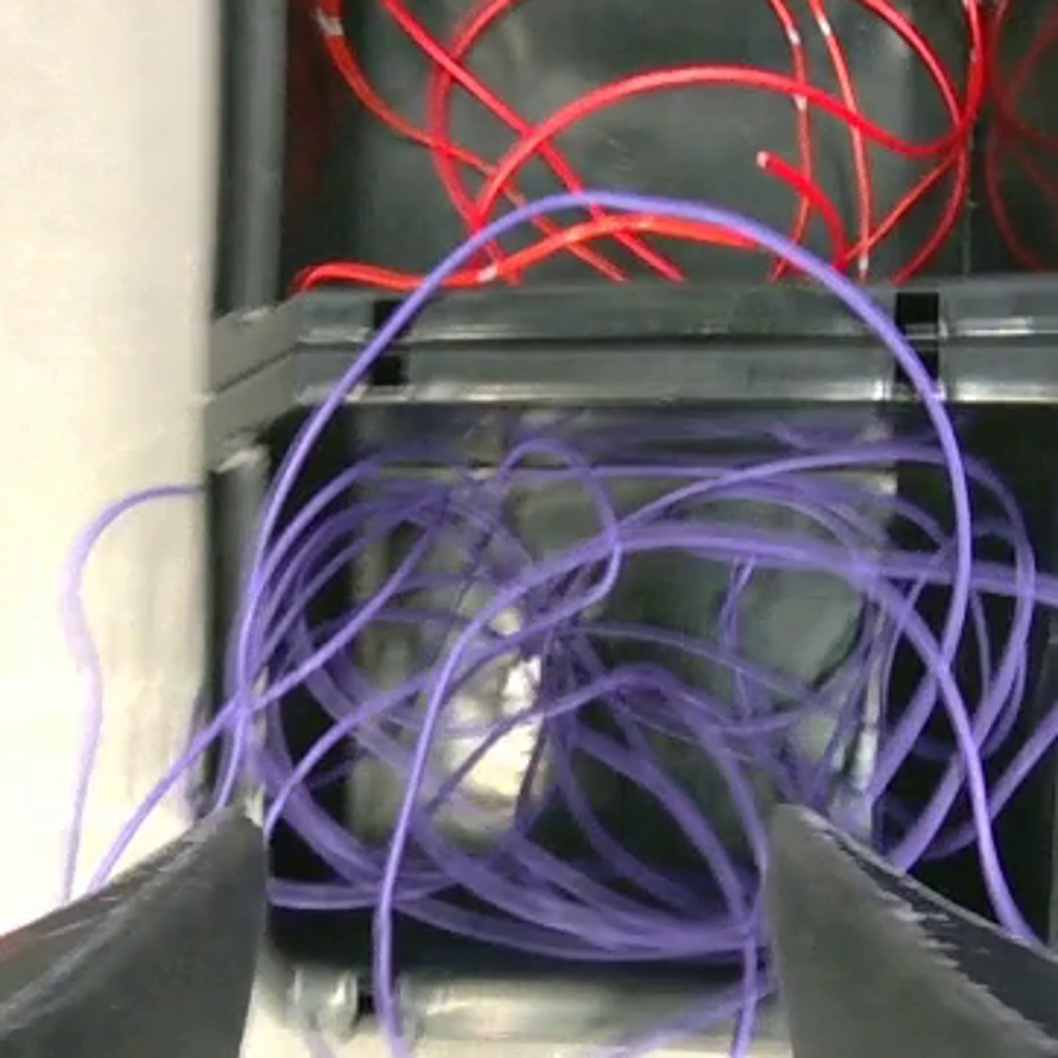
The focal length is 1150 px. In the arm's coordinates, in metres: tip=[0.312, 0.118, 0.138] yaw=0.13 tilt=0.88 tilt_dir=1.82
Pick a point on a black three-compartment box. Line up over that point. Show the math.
Black three-compartment box: at (1015, 302)
Spot straight below the gripper: (592, 761)
Offset right in the picture ~ 0.074 m
Offset up in the picture ~ 0.081 m
Picture right, in the arm's axes = (cos(yaw), sin(yaw)) = (cos(0.13), sin(0.13)) = (0.992, 0.130)
Picture up, in the arm's axes = (-sin(yaw), cos(yaw)) = (-0.130, 0.992)
Move = offset right * picture right + offset up * picture up = 0.074 * (0.992, 0.130) + 0.081 * (-0.130, 0.992) = (0.063, 0.090) m
Goal = tip + move = (0.312, 0.118) + (0.063, 0.090) = (0.375, 0.208) m
Distance to move = sqrt(0.063**2 + 0.090**2) = 0.110 m
Lined up to begin with (within 0.02 m)? 0.110 >= 0.02, so no
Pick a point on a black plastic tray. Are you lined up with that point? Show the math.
Black plastic tray: at (320, 185)
Spot straight below the gripper: (592, 761)
Offset right in the picture ~ -0.061 m
Offset up in the picture ~ 0.129 m
Picture right, in the arm's axes = (cos(yaw), sin(yaw)) = (cos(0.13), sin(0.13)) = (0.992, 0.130)
Picture up, in the arm's axes = (-sin(yaw), cos(yaw)) = (-0.130, 0.992)
Move = offset right * picture right + offset up * picture up = -0.061 * (0.992, 0.130) + 0.129 * (-0.130, 0.992) = (-0.077, 0.120) m
Goal = tip + move = (0.312, 0.118) + (-0.077, 0.120) = (0.235, 0.238) m
Distance to move = sqrt((-0.077)**2 + 0.120**2) = 0.143 m
Lined up (within 0.02 m)? 0.143 >= 0.02, so no
